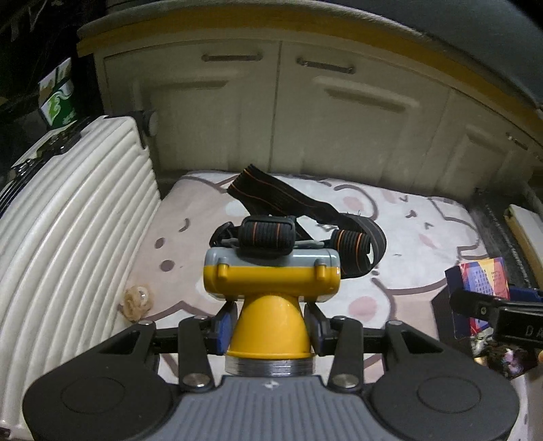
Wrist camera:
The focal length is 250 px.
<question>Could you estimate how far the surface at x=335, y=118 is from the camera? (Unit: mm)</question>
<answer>442 mm.</answer>
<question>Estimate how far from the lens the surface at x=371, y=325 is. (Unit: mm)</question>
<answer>328 mm.</answer>
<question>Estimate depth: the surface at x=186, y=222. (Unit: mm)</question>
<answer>437 mm.</answer>
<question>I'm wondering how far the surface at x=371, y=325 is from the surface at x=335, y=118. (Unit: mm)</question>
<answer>383 mm.</answer>
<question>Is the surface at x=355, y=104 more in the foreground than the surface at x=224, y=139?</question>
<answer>Yes.</answer>
